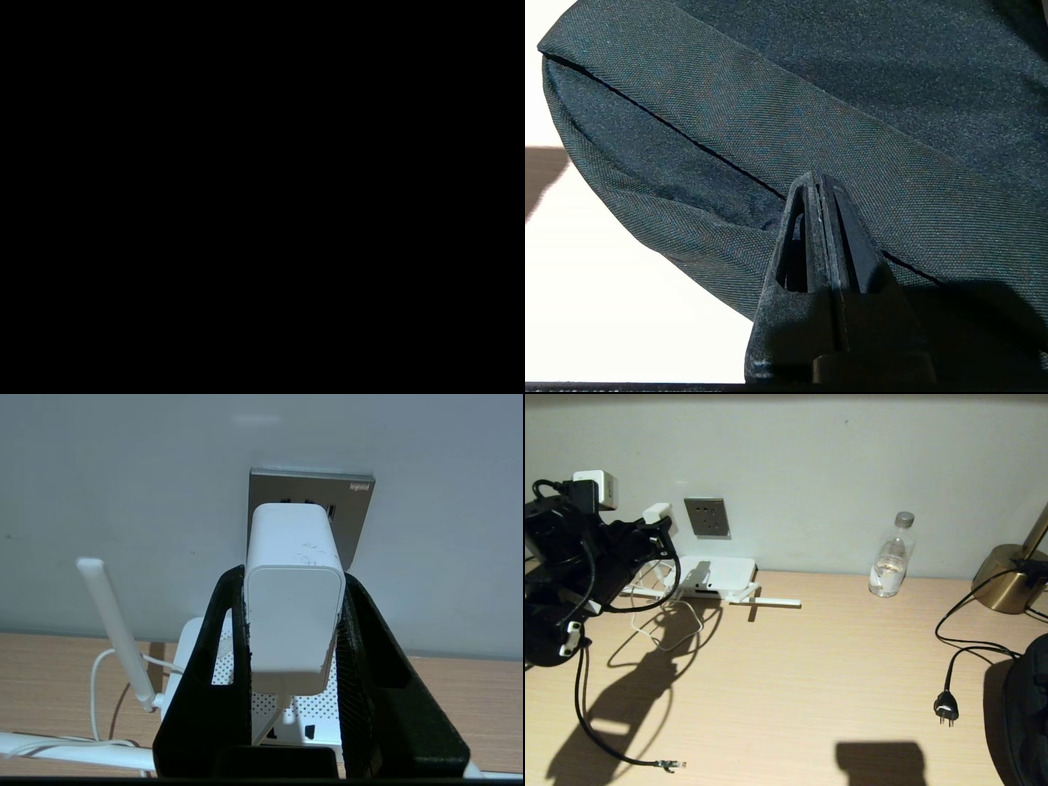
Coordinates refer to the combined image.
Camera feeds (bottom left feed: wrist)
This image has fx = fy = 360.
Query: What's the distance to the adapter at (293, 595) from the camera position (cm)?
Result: 10.6 centimeters
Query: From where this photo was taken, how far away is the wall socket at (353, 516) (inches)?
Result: 10.1 inches
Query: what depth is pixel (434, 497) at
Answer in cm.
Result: 25.3 centimeters
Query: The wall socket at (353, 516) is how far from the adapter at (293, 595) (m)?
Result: 0.171 meters
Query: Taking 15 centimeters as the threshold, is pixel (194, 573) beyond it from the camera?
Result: yep
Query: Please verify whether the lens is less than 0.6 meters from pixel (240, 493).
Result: yep
